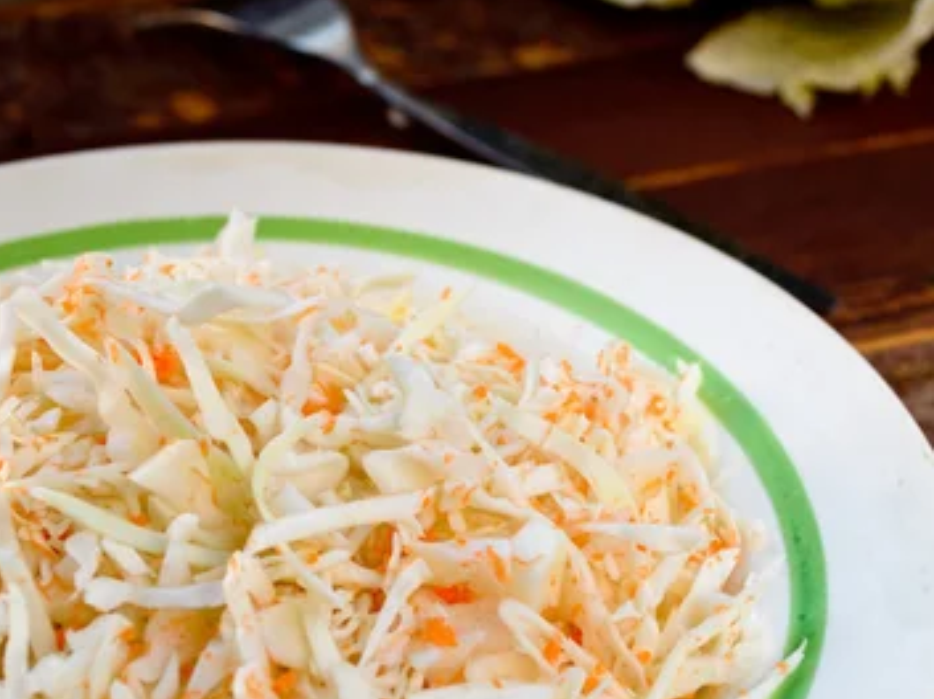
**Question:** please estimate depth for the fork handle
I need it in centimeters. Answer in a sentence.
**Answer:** From the lens, the fork handle is about 58.5 centimetres away.

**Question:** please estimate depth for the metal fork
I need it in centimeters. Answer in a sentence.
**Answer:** From the lens, the metal fork is about 60.1 centimetres away.

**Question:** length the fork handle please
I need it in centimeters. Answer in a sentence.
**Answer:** Physically, the fork handle is about 11.6 centimetres in length.

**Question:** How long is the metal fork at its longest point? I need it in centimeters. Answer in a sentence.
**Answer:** The object referred to as the metal fork is roughly 17.9 centimetres long.

